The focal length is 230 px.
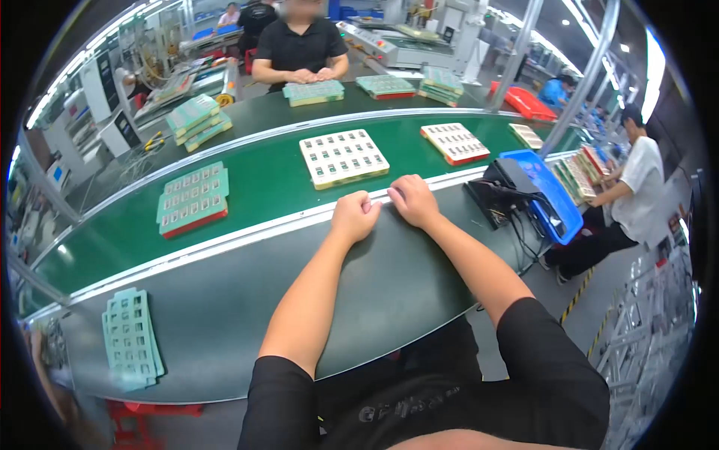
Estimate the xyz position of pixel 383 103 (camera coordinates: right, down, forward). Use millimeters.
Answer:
(111, -477, 782)

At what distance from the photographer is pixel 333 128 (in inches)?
27.39

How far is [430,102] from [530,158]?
0.487 meters

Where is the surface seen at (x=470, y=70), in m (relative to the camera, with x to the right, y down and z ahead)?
(0.676, -0.914, 0.978)

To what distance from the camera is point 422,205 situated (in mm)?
457

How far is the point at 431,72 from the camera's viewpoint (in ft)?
2.686

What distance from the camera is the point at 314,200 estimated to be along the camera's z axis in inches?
21.60

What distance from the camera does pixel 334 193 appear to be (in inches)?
22.42

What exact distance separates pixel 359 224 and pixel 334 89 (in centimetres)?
60.6

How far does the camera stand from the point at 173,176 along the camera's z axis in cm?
49.2

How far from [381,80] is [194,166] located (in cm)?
77.6

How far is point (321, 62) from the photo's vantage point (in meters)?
0.975

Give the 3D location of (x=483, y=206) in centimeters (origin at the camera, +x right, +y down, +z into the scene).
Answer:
(35.4, -6.0, 55.8)

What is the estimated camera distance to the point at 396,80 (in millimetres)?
818

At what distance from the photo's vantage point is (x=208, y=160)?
548 mm
